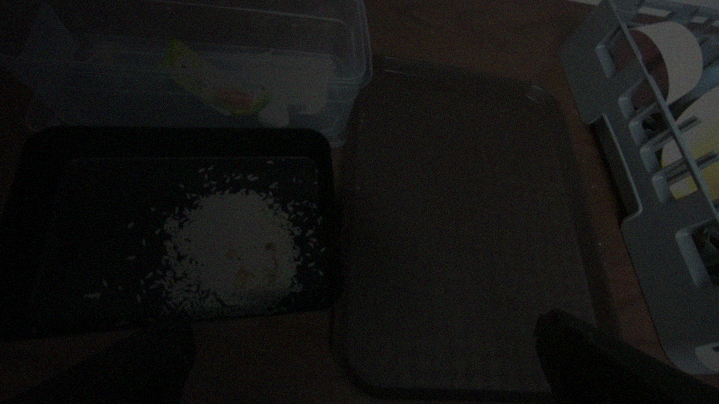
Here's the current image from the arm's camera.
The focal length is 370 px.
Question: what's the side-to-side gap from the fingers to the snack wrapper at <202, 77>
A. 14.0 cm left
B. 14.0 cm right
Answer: A.

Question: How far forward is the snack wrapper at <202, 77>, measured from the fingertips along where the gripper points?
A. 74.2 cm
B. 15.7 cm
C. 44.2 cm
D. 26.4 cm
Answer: D.

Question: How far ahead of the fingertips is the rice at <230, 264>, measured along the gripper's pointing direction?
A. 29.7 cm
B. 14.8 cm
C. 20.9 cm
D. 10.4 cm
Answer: C.

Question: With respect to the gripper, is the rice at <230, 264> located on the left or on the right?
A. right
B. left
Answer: B.

